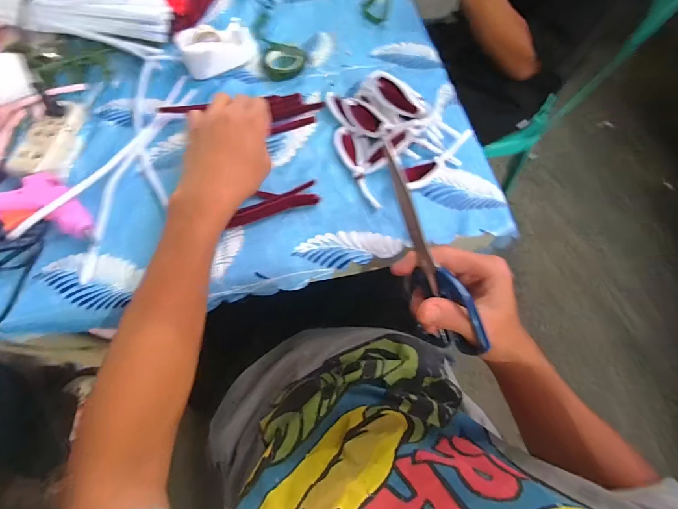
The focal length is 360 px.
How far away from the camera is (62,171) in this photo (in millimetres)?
442

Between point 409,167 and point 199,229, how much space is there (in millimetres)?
247

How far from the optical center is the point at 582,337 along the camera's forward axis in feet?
3.340

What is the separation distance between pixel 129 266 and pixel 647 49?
1690 millimetres

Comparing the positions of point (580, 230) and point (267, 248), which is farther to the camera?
point (580, 230)

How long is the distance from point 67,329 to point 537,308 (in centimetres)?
113.4

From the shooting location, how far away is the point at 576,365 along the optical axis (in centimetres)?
101.9

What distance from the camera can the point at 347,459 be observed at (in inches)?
15.13

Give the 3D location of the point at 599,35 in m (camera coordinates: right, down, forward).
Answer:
(0.466, -0.393, 0.616)

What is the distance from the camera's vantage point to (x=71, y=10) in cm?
48.2

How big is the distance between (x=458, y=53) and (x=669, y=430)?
116.2 cm

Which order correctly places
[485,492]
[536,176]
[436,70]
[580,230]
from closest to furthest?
[485,492]
[436,70]
[580,230]
[536,176]

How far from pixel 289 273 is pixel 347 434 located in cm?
19.4

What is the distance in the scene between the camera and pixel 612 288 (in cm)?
107.8

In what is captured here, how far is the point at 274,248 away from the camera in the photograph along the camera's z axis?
1.311 ft

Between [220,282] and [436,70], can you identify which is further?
[436,70]

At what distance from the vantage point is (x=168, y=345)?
1.088 ft

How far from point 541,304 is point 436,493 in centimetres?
95.3

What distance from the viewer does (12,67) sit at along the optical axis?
41.0cm

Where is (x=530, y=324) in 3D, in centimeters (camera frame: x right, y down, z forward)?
(59.3, 21.4, 110.6)

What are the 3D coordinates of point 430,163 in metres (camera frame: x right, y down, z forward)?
(0.112, -0.111, 0.434)

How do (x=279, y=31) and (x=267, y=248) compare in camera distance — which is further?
(x=279, y=31)

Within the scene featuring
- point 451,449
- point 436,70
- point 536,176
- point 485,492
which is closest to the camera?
point 485,492
